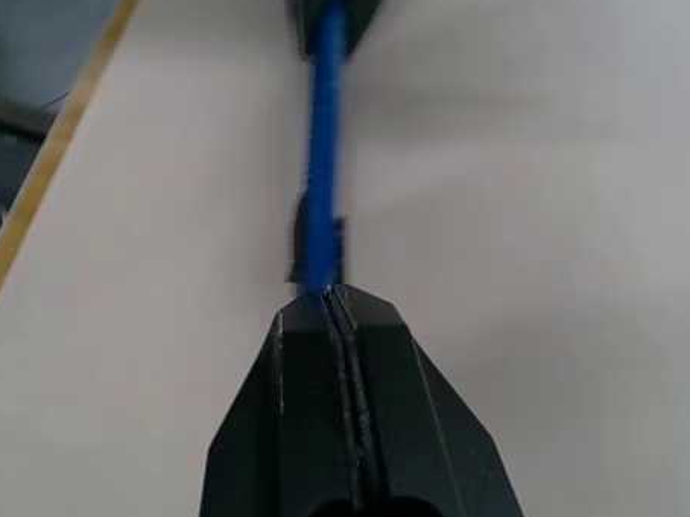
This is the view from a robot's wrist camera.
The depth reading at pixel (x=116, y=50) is six inches.
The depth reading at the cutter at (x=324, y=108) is five inches.
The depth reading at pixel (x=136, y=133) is six inches.
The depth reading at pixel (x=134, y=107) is six inches.
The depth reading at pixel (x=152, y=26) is six inches.
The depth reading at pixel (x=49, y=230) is five inches.
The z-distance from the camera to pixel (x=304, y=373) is three inches.
